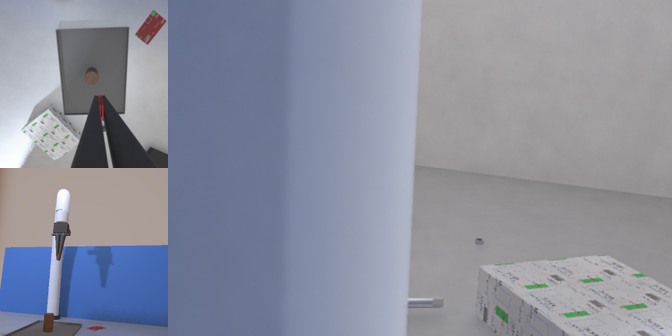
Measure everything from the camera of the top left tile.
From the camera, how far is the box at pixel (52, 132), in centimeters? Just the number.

48.1

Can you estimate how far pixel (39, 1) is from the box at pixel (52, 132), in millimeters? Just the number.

425

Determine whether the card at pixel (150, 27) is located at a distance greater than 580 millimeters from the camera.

no

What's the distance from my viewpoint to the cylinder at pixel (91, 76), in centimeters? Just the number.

38.5

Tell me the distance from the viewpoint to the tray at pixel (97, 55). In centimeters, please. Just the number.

43.5

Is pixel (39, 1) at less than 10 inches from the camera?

no

